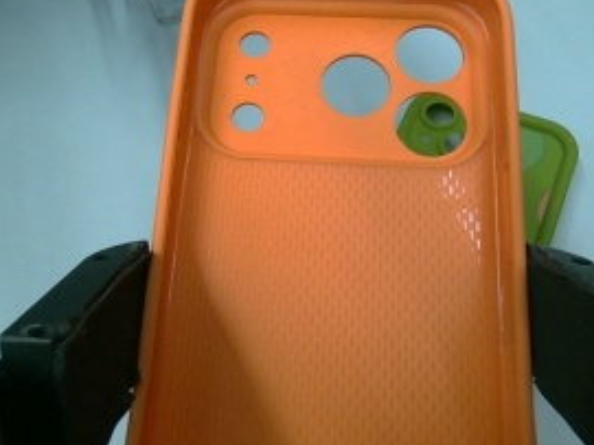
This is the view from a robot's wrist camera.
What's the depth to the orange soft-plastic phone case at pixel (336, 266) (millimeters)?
From where the picture was taken, the orange soft-plastic phone case at pixel (336, 266) is about 92 mm away.
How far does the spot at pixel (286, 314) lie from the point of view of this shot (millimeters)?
In this image, the depth of the spot at pixel (286, 314) is roughly 89 mm.
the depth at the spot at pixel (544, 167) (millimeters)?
The camera is separated from the spot at pixel (544, 167) by 207 mm.
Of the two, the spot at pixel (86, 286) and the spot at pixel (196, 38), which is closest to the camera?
Of the two, the spot at pixel (86, 286) and the spot at pixel (196, 38), the one nearest the camera is the spot at pixel (86, 286).
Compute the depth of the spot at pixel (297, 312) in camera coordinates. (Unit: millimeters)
Judging by eye, the spot at pixel (297, 312) is 90 mm from the camera.
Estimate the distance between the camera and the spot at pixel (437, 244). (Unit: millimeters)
Seen from the camera, the spot at pixel (437, 244) lies at a depth of 92 mm.
